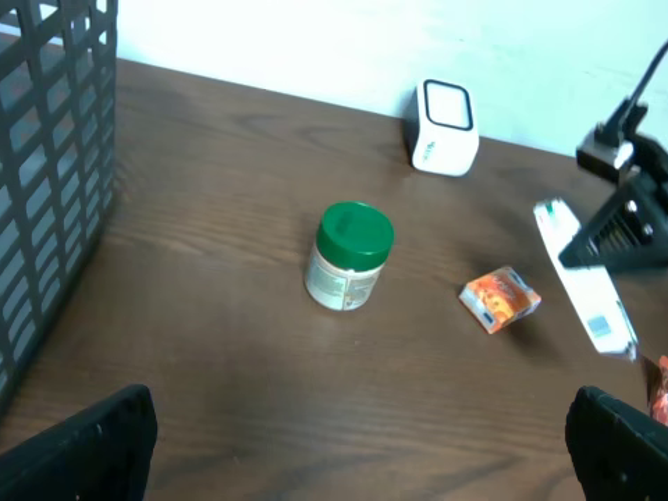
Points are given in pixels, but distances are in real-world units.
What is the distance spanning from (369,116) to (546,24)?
27.4 centimetres

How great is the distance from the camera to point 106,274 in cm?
39.7

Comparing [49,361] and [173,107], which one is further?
[173,107]

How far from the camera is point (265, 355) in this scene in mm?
380

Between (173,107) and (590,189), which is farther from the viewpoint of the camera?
(590,189)

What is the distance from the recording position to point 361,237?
37.8cm

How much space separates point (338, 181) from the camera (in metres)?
0.560

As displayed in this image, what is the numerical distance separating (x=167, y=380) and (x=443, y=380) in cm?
23.1

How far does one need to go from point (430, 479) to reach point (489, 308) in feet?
0.574

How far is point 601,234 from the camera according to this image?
334 millimetres

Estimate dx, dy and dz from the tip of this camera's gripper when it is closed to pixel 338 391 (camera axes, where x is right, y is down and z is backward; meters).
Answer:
(0.000, 0.083, -0.278)

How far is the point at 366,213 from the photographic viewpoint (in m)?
0.399

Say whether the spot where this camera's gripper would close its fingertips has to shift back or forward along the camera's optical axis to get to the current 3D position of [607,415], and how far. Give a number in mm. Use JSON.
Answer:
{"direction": "back", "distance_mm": 20}

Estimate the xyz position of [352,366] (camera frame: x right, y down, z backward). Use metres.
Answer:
(0.017, 0.101, -0.391)

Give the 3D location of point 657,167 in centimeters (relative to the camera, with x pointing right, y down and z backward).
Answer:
(23.8, -6.1, -31.7)

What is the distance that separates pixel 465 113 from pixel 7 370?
1.845 ft

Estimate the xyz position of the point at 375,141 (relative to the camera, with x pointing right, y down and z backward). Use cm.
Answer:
(5.9, -15.6, -64.2)

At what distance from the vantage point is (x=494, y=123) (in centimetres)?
71.2

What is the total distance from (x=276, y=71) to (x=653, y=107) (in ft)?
1.951

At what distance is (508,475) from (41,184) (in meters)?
0.387

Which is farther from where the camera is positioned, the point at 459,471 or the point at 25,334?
the point at 459,471

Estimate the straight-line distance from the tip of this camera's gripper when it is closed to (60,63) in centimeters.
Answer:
24.7

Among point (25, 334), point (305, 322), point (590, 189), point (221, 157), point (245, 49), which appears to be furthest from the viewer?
point (590, 189)

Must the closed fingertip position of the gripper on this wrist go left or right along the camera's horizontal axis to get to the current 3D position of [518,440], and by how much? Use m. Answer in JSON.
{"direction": "right", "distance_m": 0.155}

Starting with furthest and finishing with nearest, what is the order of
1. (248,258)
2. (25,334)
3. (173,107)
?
(173,107) → (248,258) → (25,334)

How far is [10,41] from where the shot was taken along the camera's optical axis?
0.698 ft

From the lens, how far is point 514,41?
62.1 centimetres
